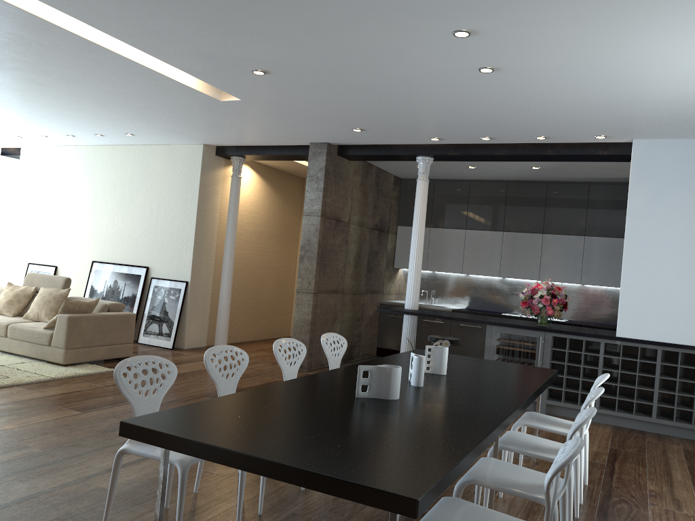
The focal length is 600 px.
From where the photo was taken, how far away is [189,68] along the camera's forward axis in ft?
17.2

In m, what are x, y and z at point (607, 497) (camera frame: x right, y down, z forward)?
(1.76, 1.61, 4.08)

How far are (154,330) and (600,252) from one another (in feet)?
21.7

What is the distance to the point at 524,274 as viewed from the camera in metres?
9.27

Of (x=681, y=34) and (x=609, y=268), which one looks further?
(x=609, y=268)

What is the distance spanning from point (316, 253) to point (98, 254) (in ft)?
12.9

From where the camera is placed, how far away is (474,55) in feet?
14.2

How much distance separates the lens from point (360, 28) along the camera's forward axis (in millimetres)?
4038

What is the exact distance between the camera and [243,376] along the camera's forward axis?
23.4 ft

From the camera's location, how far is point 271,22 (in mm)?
4064

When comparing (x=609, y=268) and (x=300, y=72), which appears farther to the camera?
(x=609, y=268)

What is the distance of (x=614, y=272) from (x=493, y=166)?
2.38 m

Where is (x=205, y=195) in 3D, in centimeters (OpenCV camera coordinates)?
(-209, -95, 886)

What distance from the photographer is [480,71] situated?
15.2ft

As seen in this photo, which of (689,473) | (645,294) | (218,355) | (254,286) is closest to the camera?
(218,355)

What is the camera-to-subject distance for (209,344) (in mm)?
9205

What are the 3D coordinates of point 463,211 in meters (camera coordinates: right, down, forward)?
(1.87, -0.80, 9.75)

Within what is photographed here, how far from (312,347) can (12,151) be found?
7226 millimetres

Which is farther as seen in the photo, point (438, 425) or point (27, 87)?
point (27, 87)

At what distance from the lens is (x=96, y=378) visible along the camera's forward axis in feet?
20.6

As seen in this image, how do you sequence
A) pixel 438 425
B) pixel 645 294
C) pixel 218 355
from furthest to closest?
pixel 645 294, pixel 218 355, pixel 438 425

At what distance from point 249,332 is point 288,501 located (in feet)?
22.2

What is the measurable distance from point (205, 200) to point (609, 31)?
637 cm
